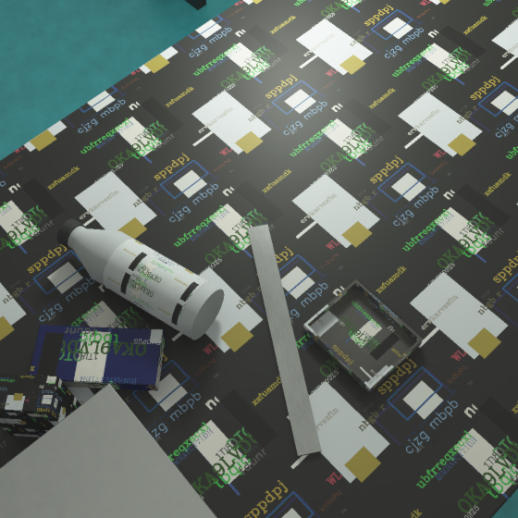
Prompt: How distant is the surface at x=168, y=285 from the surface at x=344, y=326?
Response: 0.182 metres.

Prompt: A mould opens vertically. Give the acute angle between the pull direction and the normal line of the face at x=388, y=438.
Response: 0 deg.

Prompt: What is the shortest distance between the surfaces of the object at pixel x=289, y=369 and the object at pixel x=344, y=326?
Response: 0.011 metres.

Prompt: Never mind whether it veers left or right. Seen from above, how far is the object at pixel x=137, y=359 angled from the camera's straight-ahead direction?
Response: 83 deg.

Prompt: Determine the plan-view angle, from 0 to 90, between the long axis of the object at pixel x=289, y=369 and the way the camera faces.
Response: 7 deg.

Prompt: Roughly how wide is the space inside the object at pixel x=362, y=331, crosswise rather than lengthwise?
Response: 0.070 metres.

